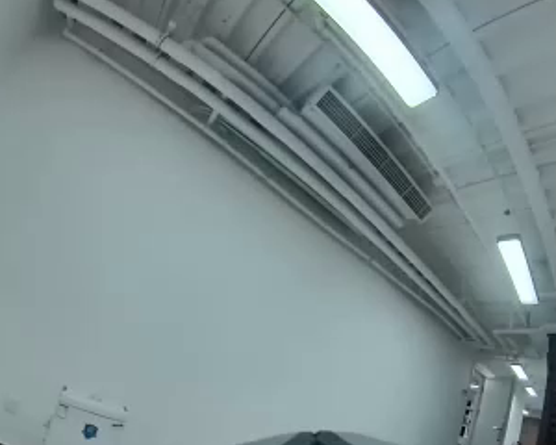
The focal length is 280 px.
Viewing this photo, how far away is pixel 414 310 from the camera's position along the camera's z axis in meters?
3.463

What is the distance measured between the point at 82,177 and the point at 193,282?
1116 millimetres

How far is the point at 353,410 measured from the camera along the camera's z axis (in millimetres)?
2492

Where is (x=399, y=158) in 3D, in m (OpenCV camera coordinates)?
(1.047, -0.600, 2.370)

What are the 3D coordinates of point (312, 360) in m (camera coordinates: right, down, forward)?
(0.308, 1.308, 2.423)

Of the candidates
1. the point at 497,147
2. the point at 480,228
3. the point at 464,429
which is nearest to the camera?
the point at 497,147

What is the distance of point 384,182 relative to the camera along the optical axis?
90.33 inches

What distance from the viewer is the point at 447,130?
1958 millimetres

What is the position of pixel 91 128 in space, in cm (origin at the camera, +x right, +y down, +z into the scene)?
(-139.5, -75.1, 199.4)

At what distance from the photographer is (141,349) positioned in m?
1.753

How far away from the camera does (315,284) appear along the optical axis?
2686 mm

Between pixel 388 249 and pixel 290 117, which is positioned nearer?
pixel 290 117

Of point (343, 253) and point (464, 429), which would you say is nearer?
point (343, 253)

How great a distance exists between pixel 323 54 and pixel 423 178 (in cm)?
136.6

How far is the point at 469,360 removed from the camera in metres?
4.114

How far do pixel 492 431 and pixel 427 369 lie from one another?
7.565ft

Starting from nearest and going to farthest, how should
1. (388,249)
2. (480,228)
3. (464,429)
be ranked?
(480,228) → (388,249) → (464,429)

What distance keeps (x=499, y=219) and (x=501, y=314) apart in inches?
89.67

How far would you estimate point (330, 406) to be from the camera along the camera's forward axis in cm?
236.8

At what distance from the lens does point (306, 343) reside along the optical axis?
8.015 ft

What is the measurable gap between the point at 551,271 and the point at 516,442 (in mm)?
3968

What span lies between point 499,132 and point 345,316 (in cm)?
221.5
